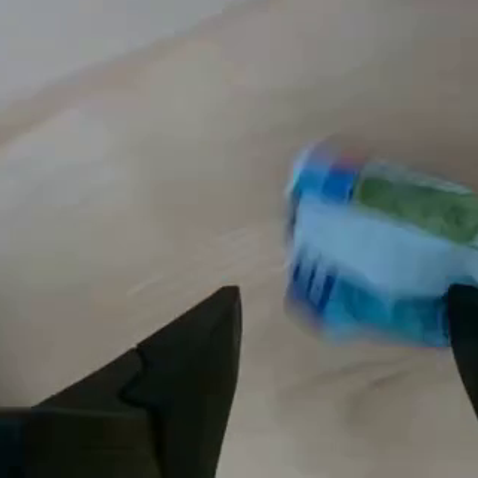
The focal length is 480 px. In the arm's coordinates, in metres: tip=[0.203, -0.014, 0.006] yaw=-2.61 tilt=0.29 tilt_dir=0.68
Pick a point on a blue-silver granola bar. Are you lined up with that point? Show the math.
Blue-silver granola bar: pixel (398, 246)
Spot straight below the gripper: (345, 290)
Error right in the image ≈ 0.011 m
Error up in the image ≈ 0.013 m
Image right, in the arm's axes = (cos(yaw), sin(yaw)) = (cos(-2.61), sin(-2.61)) = (-0.862, -0.507)
Image up, in the arm's axes = (-sin(yaw), cos(yaw)) = (0.507, -0.862)
Move = error right × image right + error up × image up = 0.011 × (-0.862, -0.507) + 0.013 × (0.507, -0.862) = (-0.003, -0.017) m
New position = tip + move = (0.203, -0.014) + (-0.003, -0.017) = (0.200, -0.031) m
Length of the move = √((-0.003)² + (-0.017)²) = 0.017 m
Lined up (within 0.02 m)? 0.017 < 0.02, so yes
